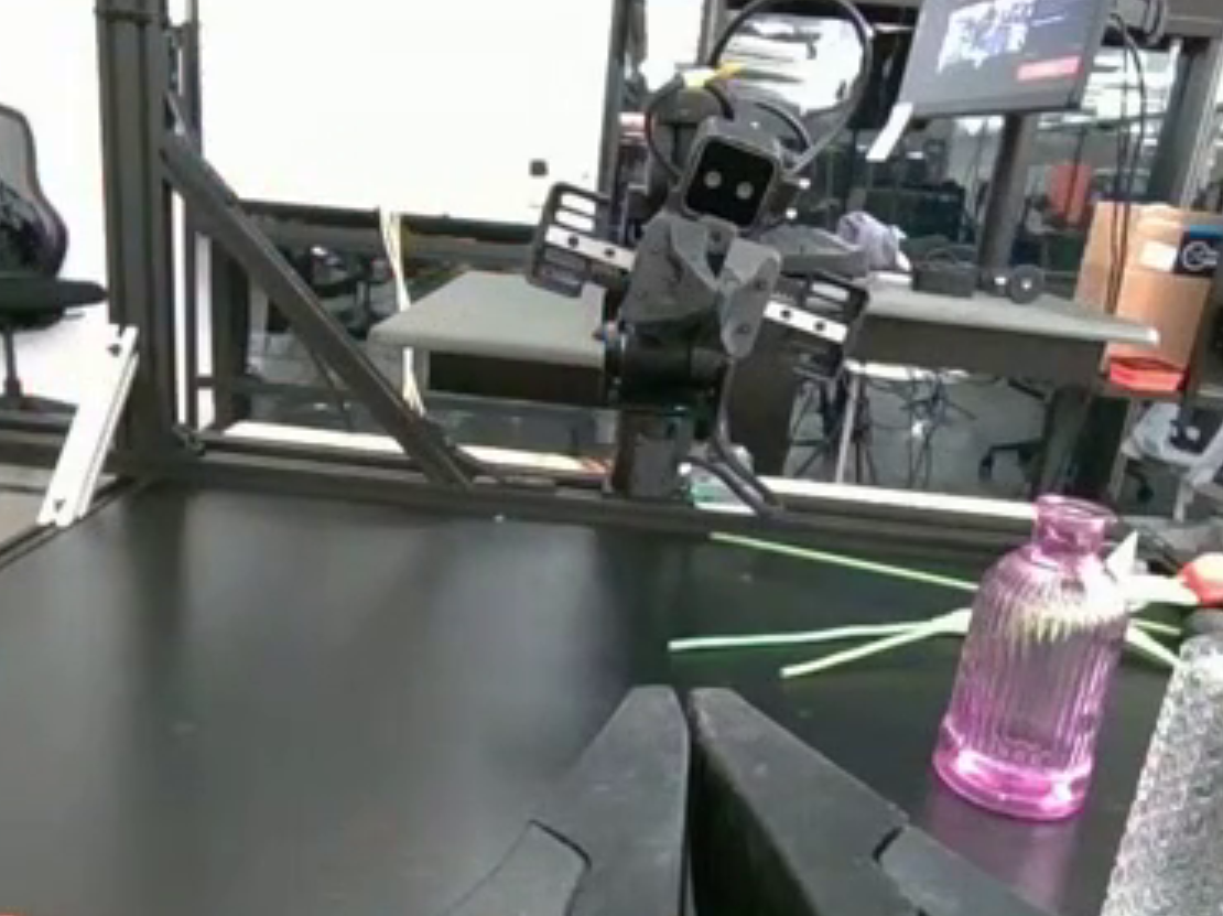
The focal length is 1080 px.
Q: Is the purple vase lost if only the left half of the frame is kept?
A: yes
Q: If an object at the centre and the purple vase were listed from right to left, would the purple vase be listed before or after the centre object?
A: before
